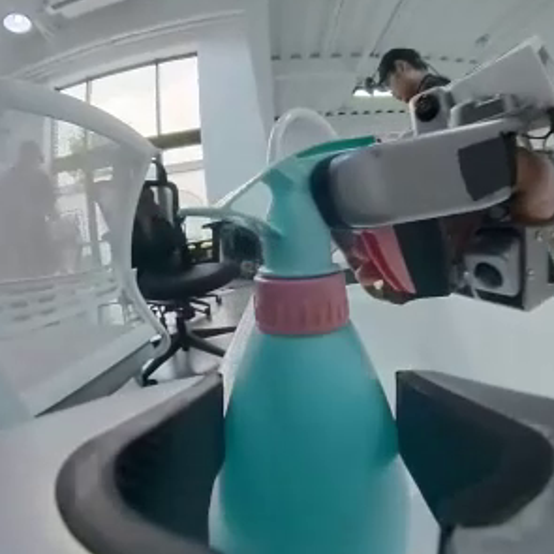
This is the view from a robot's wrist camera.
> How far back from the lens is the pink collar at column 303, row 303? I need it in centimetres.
9.9
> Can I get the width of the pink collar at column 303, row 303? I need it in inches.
0.8
